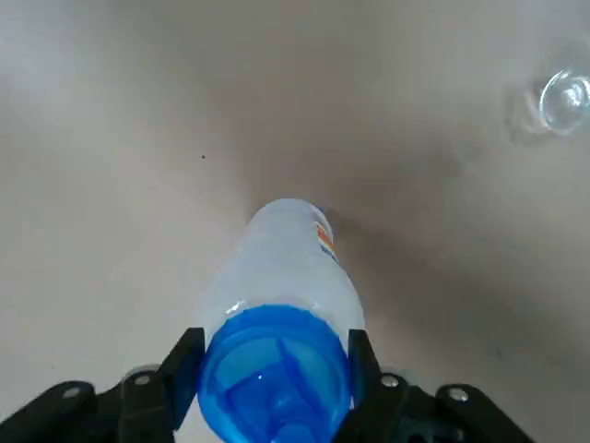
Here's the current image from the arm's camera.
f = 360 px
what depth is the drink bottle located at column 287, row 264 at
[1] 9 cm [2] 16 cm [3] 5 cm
2
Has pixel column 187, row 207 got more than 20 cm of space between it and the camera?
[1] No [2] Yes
2
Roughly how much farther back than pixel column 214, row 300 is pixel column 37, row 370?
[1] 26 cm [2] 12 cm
1
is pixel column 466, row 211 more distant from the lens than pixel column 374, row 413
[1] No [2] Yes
2
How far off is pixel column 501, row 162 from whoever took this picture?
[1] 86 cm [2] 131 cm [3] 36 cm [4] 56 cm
3
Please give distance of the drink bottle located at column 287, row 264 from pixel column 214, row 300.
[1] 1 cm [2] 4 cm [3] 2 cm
2
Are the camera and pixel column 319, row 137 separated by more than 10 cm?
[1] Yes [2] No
1
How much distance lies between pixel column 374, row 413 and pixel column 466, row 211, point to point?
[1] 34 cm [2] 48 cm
1
